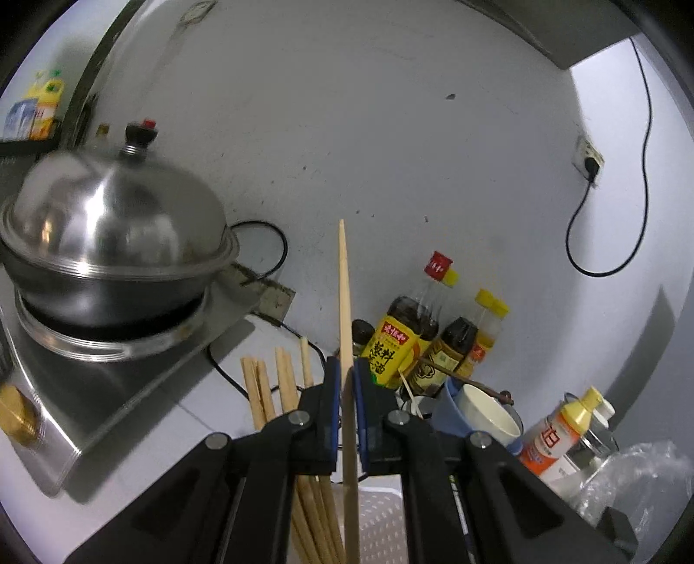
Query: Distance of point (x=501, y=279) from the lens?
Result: 43.9 centimetres
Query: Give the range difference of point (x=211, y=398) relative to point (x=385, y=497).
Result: 13.4 centimetres
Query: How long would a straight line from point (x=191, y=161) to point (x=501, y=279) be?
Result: 65.8 centimetres
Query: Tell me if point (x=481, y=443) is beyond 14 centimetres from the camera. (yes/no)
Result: no
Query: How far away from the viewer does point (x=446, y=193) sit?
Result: 41.0 centimetres
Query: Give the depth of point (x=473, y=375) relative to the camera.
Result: 50.5 centimetres
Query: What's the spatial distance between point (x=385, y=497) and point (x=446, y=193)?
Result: 43.9 centimetres
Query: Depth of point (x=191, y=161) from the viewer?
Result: 43.2 centimetres
